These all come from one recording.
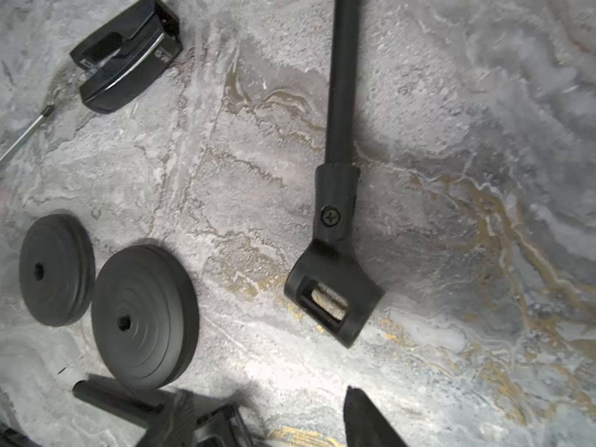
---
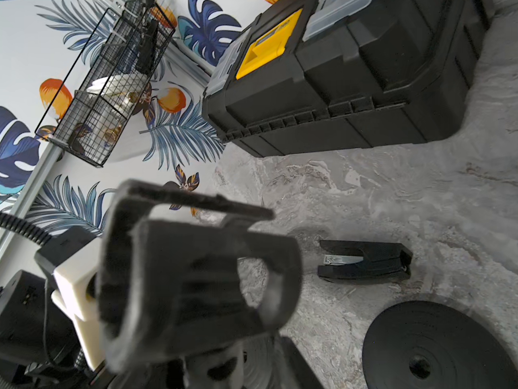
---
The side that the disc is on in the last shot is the right.
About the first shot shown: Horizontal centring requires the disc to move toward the right.
